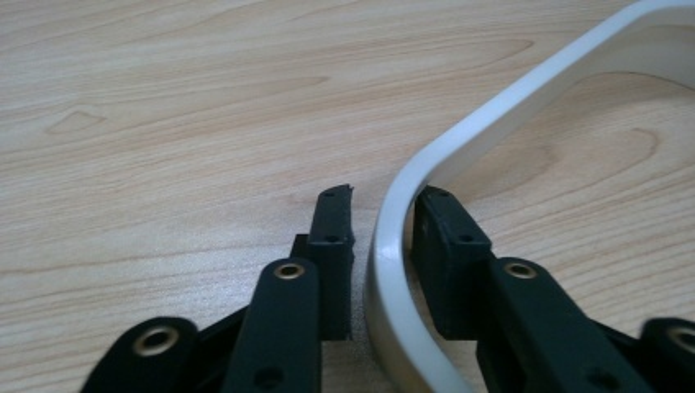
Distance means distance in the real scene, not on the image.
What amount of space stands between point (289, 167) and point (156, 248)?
1.99 inches

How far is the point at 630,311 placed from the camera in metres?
0.101

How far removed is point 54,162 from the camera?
0.430ft

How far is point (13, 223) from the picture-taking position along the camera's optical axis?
118 millimetres

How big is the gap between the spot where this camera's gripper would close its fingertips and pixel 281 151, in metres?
0.047

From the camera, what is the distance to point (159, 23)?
0.574 feet

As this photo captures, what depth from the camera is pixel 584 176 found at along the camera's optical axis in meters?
0.126

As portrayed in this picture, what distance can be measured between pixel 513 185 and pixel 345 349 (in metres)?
0.079

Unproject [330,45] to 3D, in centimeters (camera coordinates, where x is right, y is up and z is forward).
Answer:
(-0.8, 7.1, 16.5)

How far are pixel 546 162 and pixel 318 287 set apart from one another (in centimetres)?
10.4

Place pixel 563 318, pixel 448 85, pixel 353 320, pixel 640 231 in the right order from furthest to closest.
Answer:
pixel 448 85 → pixel 640 231 → pixel 353 320 → pixel 563 318

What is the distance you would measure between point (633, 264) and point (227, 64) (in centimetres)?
17.1

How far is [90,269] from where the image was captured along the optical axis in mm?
109

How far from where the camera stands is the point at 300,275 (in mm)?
69

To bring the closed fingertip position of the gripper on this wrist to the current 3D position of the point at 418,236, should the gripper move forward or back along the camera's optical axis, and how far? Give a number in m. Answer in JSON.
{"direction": "back", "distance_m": 0.023}

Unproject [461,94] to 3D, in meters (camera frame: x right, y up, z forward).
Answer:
(0.047, 0.043, 0.148)

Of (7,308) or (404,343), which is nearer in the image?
(404,343)

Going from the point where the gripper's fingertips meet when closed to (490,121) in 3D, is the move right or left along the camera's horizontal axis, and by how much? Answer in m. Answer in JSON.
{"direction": "right", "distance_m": 0.032}

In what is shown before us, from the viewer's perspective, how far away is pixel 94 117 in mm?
143

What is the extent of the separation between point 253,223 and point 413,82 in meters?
0.090

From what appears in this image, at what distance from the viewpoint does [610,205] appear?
0.392 feet

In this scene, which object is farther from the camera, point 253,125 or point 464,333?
point 253,125

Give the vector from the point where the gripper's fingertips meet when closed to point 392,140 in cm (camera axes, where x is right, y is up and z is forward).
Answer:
(0.7, 2.9, 2.2)

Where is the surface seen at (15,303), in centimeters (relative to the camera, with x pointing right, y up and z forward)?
(-9.8, -3.1, 10.4)

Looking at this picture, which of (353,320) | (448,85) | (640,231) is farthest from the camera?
(448,85)

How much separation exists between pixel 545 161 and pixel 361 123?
6.9 cm
